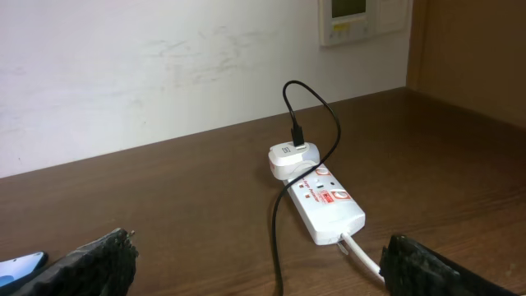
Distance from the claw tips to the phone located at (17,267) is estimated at 38.7 cm.
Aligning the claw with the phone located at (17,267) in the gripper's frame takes 29.5 cm left and 19.5 cm down.
